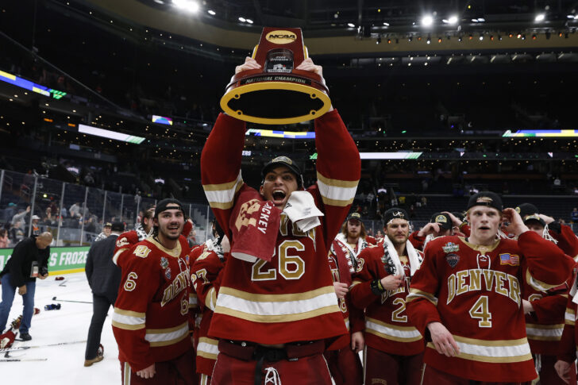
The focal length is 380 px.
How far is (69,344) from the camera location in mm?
6141

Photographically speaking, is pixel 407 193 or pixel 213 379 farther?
pixel 407 193

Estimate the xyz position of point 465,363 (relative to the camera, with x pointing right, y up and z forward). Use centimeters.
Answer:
(111, -107, 238)

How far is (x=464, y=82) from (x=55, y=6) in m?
28.6

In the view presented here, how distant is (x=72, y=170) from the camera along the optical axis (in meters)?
22.8

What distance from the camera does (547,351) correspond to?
11.0 feet

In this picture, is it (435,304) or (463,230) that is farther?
(463,230)

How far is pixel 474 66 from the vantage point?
27.0m

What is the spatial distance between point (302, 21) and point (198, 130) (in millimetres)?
11653

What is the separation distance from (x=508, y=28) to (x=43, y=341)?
878 inches

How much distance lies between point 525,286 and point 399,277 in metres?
0.87

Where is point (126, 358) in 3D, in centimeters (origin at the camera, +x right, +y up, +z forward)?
(-115, -117, 268)

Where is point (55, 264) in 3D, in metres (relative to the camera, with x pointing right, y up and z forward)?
(-7.55, -2.34, 12.33)

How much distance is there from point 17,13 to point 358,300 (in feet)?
89.1

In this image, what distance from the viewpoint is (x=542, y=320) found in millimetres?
3297

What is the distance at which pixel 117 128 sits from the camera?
2700 cm

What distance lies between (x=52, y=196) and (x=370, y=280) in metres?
11.4

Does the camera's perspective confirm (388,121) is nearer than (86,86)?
No

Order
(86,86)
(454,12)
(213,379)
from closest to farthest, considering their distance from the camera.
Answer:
(213,379) → (454,12) → (86,86)

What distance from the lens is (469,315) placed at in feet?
8.11

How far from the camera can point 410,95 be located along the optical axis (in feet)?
105

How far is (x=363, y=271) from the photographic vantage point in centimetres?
370

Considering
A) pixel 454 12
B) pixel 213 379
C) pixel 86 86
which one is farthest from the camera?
pixel 86 86
